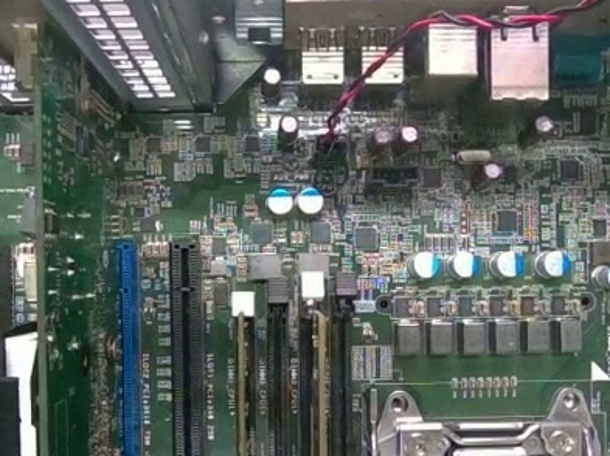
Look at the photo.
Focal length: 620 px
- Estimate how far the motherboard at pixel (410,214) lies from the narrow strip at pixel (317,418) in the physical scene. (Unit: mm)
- Going straight from the narrow strip at pixel (317,418) to the motherboard at pixel (410,214) covers 72 millimeters.
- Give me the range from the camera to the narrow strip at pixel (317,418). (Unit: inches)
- In camera coordinates, the narrow strip at pixel (317,418) has a depth of 7.5 inches.
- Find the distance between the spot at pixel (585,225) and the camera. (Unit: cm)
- The distance between the lens and the spot at pixel (585,225) is 20.4 centimeters.
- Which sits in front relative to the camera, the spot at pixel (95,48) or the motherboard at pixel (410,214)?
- Of the spot at pixel (95,48) and the motherboard at pixel (410,214), the camera is closer to the spot at pixel (95,48).
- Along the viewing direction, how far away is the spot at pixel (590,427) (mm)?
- The camera sees the spot at pixel (590,427) at a depth of 195 millimeters.
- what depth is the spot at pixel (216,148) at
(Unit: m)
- The range from the camera to the spot at pixel (216,148) is 0.201 meters.
